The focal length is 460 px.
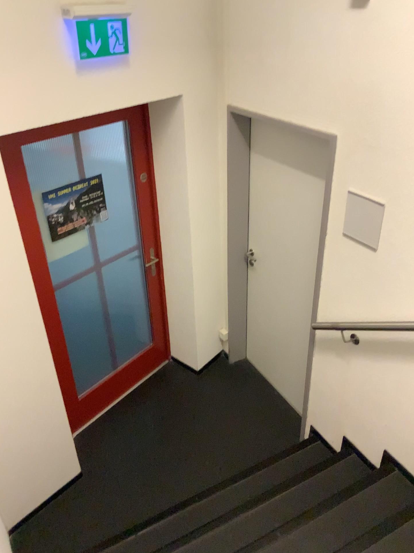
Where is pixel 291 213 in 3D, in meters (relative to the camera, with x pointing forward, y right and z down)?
(2.78, 0.51, -0.38)

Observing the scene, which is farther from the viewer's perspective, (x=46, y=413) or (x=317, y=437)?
(x=317, y=437)

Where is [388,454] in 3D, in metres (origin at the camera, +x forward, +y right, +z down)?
(2.31, 0.91, 0.89)

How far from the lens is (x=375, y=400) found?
230cm

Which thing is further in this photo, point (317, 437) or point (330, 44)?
point (317, 437)

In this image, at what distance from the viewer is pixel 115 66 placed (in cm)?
220

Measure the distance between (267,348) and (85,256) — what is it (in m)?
1.50

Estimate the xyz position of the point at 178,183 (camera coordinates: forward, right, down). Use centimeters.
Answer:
(293, -18, -59)

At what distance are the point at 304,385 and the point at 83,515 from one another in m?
1.50

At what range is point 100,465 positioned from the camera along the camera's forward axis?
2.99 meters

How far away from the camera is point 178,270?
331 centimetres

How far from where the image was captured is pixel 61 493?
2816 mm

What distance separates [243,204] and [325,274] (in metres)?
0.97

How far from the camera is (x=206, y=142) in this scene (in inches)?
116

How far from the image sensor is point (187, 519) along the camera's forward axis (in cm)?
247

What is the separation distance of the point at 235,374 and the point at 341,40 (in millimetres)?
2531

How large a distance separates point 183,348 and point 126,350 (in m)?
0.45

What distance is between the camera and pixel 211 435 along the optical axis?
3160mm

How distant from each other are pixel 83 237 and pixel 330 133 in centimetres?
161

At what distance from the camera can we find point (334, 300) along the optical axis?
2.40m

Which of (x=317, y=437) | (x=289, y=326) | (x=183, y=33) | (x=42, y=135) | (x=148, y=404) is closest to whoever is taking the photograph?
(x=42, y=135)

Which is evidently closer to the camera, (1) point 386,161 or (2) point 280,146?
(1) point 386,161

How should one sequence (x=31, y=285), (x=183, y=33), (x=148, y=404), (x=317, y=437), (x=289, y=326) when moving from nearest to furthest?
(x=31, y=285) < (x=183, y=33) < (x=317, y=437) < (x=289, y=326) < (x=148, y=404)
